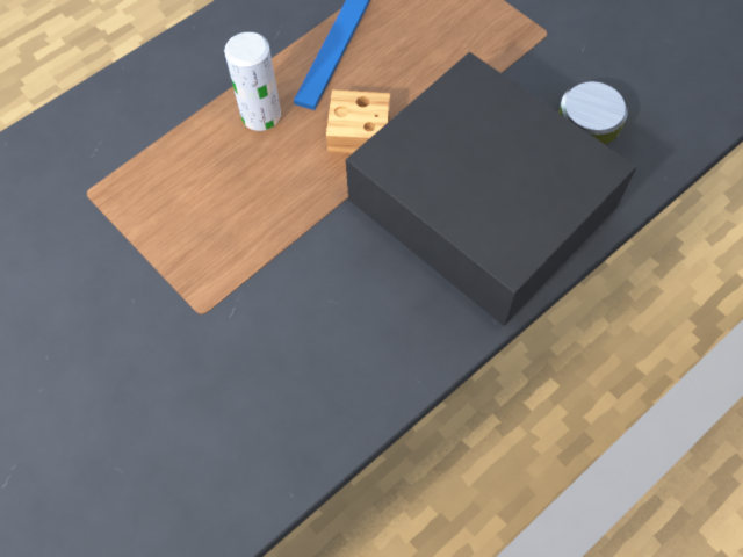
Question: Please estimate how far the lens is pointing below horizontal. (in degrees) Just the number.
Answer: 64

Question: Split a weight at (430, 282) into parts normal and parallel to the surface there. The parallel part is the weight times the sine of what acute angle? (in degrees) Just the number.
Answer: 0

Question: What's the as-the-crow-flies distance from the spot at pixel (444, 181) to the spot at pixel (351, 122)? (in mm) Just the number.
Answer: 175

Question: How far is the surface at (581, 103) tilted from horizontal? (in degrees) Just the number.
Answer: 0

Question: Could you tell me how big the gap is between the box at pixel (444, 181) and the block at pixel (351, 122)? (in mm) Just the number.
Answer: 12

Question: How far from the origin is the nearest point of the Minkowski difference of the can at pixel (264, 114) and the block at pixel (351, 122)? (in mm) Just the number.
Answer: 68

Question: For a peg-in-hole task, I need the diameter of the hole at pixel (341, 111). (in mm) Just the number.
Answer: 19

